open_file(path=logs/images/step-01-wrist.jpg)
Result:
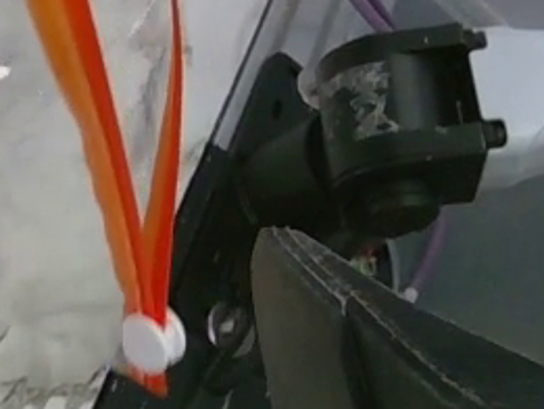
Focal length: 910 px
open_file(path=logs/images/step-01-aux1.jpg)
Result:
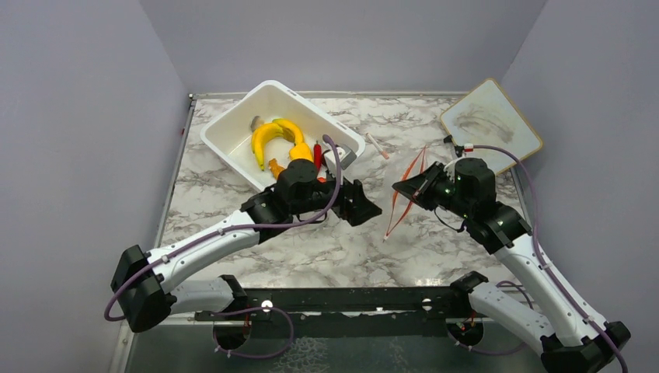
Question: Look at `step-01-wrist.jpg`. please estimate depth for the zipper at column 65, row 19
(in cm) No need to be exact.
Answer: Approximately 18 centimetres.

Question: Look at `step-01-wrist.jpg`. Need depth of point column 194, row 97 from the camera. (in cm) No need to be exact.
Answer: Approximately 53 centimetres.

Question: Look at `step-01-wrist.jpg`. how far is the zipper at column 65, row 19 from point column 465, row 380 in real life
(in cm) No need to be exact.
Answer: Approximately 12 centimetres.

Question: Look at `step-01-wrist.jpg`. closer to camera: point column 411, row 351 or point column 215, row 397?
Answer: Point column 411, row 351.

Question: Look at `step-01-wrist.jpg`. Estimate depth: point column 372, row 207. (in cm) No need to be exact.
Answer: Approximately 43 centimetres.

